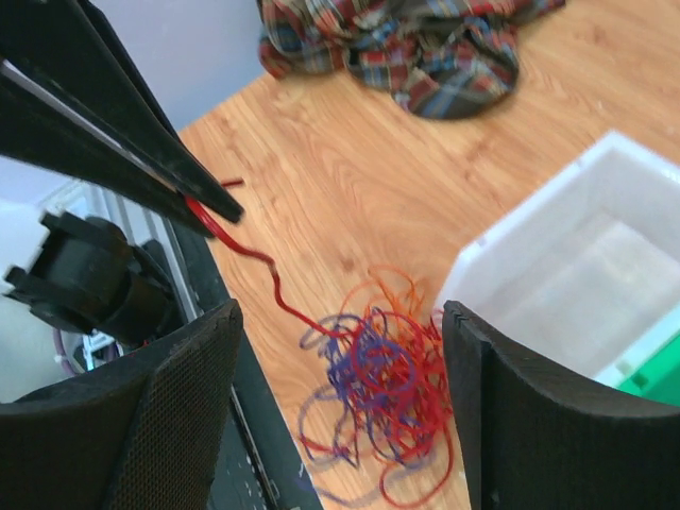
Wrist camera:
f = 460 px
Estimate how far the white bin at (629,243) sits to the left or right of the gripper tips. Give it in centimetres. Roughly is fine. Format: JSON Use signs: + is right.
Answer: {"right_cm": 21}
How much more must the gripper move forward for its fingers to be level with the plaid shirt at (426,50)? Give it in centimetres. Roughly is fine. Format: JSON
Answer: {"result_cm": 40}
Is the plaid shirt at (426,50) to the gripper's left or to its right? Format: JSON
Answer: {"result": "right"}
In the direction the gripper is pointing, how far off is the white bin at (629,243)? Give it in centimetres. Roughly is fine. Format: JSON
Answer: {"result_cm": 15}
